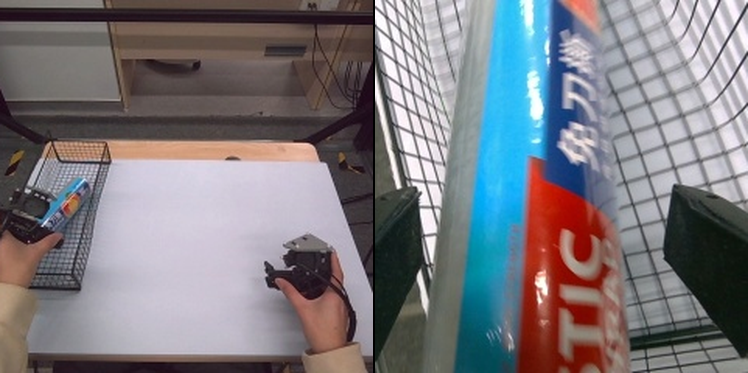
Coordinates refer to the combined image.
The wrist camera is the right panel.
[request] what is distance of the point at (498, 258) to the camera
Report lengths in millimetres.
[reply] About 69 mm.
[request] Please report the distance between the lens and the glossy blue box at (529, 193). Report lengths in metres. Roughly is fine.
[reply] About 0.09 m.
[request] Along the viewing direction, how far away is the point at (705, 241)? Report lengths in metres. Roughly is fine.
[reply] About 0.09 m.
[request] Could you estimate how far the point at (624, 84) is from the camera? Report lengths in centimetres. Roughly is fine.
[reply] About 20 cm.
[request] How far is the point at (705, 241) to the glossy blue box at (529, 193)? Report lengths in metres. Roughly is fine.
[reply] About 0.05 m.
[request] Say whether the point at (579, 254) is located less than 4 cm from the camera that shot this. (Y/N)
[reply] N.
